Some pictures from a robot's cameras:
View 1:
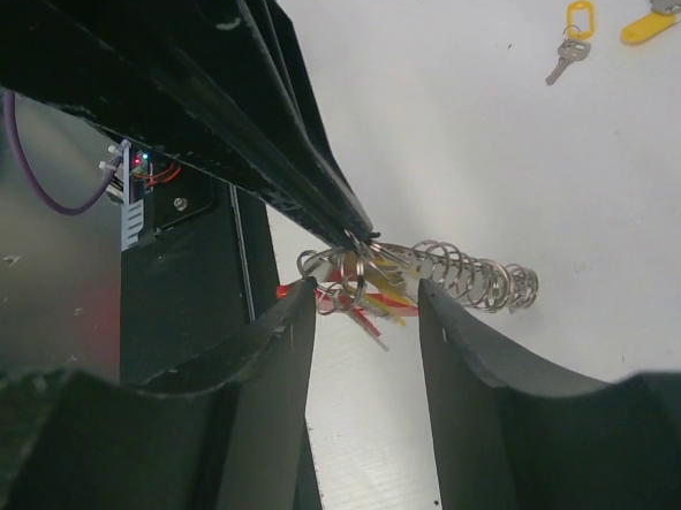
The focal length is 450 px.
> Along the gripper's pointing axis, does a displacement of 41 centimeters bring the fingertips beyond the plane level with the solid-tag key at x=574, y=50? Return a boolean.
true
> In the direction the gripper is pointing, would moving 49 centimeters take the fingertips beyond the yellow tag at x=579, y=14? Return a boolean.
true
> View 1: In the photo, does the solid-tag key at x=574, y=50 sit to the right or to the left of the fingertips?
right
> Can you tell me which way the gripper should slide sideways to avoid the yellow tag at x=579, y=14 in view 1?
left
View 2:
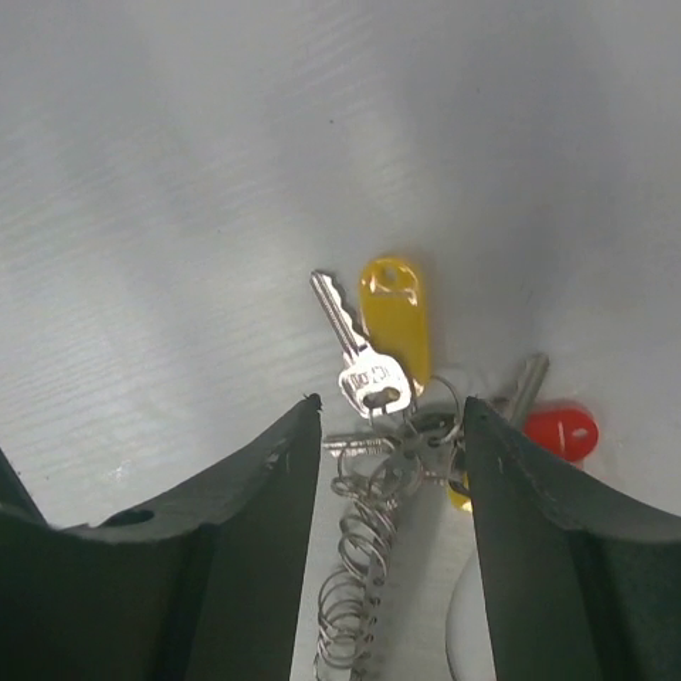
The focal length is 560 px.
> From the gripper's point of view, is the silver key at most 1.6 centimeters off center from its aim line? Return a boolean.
false
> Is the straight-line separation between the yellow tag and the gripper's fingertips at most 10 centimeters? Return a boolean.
true
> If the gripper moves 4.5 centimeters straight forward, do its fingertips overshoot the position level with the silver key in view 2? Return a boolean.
true
